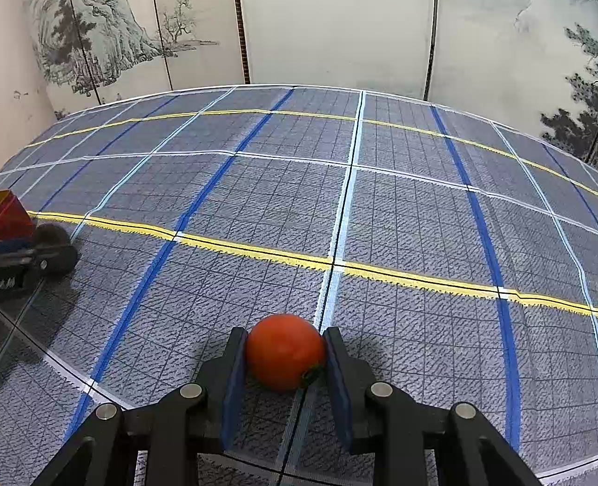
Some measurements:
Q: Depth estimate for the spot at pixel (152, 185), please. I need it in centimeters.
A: 22.1 cm
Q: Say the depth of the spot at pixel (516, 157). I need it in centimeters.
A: 26.8 cm
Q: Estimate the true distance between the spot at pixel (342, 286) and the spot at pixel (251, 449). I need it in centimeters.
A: 9.1 cm
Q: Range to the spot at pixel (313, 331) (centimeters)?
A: 10.4 cm
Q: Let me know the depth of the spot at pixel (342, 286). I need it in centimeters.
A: 14.7 cm
